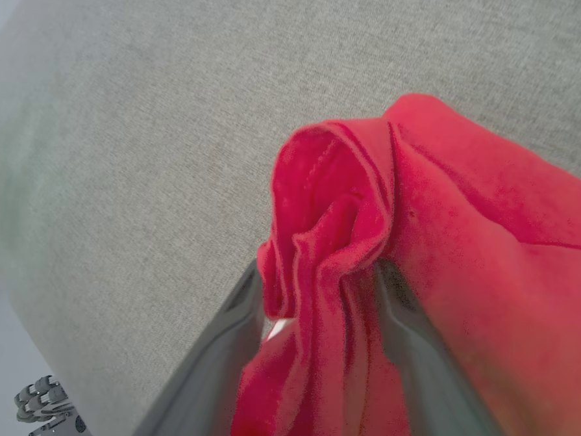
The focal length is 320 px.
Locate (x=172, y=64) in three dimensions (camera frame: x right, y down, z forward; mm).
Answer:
(-78, -102, 225)

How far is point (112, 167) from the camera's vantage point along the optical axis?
231 mm

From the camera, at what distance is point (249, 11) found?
0.20 meters

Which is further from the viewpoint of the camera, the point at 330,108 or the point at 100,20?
the point at 100,20

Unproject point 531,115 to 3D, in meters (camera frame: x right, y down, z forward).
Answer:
(0.090, -0.038, 0.113)

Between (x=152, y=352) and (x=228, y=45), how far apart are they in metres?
0.18

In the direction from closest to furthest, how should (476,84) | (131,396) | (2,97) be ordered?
(476,84) < (131,396) < (2,97)

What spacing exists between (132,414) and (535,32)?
270 mm

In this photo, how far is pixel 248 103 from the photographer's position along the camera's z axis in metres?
0.18

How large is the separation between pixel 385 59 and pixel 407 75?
0.049ft

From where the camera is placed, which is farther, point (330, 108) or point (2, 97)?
point (2, 97)

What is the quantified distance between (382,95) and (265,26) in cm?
9.2

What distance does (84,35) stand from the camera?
0.31 m

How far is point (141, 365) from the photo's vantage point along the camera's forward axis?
7.15 inches

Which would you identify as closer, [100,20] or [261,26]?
[261,26]

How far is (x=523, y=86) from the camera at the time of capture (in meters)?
0.12

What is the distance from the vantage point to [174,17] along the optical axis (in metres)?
0.24

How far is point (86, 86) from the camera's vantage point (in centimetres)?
27.7

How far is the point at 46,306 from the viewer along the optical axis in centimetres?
24.5

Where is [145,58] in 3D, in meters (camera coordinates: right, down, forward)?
(-0.103, -0.114, 0.243)

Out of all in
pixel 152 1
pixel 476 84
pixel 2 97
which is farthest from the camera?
pixel 2 97

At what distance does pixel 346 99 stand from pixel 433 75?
0.127 ft

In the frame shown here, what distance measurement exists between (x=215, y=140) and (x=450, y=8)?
131 millimetres
